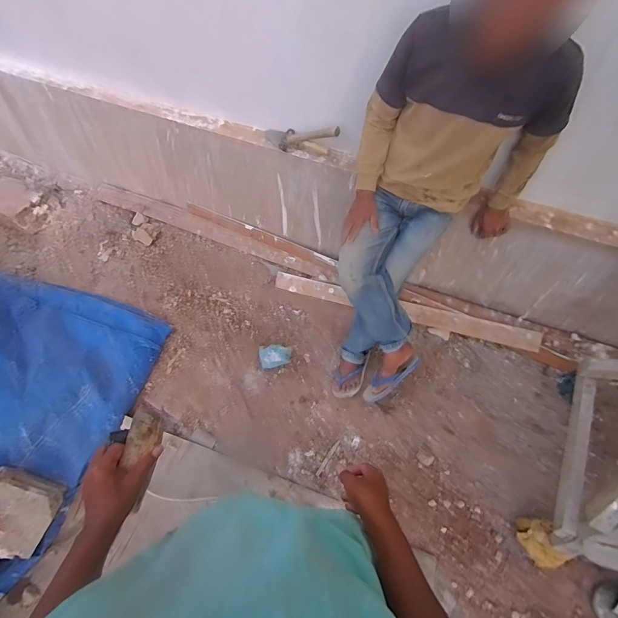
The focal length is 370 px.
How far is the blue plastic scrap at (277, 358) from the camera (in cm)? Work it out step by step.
Edge pixels: (258, 355), (291, 355)
Actual size across the line of sight ~ 14.6 cm
Size in the image = 291 - 258 = 33 px
Depth = focal length * actual size / size in the image = 370 * 14.6 / 33 = 163.7 cm
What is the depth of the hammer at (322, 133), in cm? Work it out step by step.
Edge pixels: (278, 143), (339, 126)
Actual size across the line of sight ~ 24.6 cm
Size in the image = sqrt((339 - 278)**2 + (143 - 126)**2) = 63 px
Depth = focal length * actual size / size in the image = 370 * 24.6 / 63 = 144.5 cm
